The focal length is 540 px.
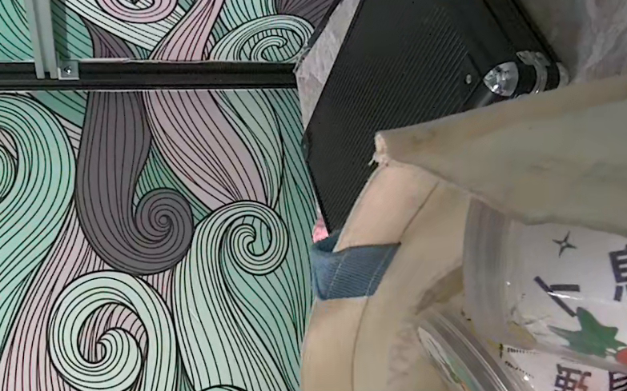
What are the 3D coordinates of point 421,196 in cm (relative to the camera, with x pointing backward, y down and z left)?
(-24.6, 0.2, -4.4)

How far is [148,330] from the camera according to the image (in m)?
0.735

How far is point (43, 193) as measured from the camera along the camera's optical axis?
28.89 inches

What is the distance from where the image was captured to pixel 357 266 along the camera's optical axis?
26.9 centimetres

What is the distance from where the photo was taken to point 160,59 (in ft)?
2.714

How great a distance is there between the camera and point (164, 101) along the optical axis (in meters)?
0.842

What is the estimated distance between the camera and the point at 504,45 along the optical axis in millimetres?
439

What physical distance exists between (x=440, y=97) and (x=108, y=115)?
0.534 meters

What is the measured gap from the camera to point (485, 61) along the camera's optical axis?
430mm

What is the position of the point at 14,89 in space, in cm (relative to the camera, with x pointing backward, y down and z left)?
(-75.7, -15.0, 44.8)

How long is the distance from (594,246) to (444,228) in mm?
84

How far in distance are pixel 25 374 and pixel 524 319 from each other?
0.669 metres

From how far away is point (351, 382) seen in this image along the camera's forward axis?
314 mm

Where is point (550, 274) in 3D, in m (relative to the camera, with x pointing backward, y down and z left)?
(-0.200, 0.026, -0.077)

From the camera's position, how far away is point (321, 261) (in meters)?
0.260

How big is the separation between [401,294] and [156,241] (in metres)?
0.551
